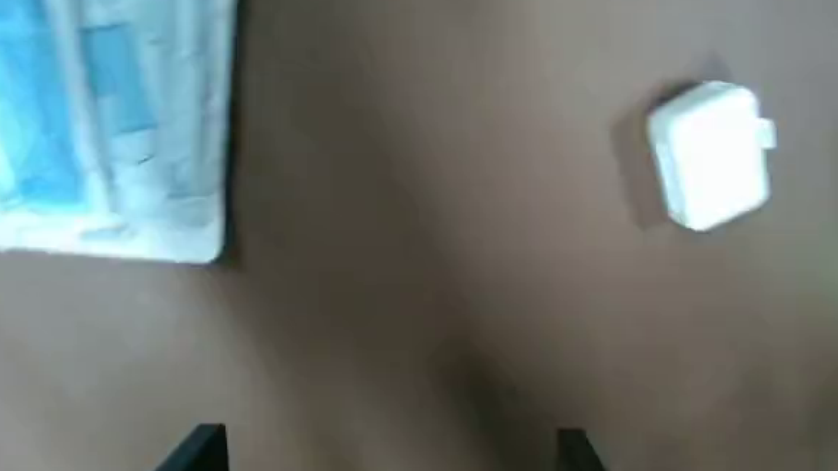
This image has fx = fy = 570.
teleop check: sideways distance from claw to the box at pixel (710, 157)? Report lengths in centimetres. A rough figure will do.
=> right: 23
If the end effector travels 60cm straight along where it's pointed, does it stop short of the box at pixel (710, 157)? Answer yes or no.
=> No
